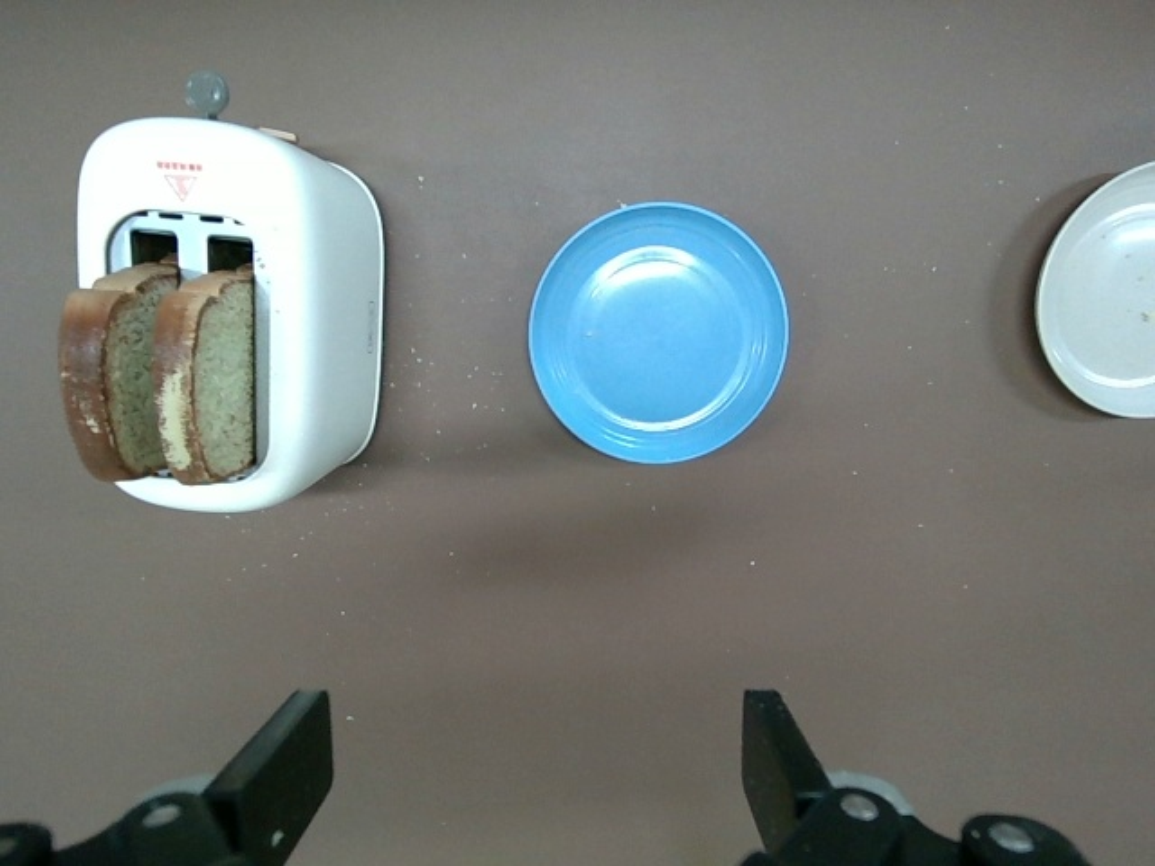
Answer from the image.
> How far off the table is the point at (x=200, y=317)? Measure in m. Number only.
0.219
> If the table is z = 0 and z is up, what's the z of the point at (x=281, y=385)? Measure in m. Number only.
0.162
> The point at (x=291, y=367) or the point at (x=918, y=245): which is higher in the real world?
point at (x=291, y=367)
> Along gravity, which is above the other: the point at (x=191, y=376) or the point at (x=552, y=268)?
point at (x=191, y=376)
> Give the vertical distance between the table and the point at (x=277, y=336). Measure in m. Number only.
0.162
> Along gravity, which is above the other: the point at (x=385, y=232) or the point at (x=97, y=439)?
point at (x=97, y=439)
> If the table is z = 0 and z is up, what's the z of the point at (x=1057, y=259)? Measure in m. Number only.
0.016
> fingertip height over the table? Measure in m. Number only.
0.412
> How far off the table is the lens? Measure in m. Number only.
0.560
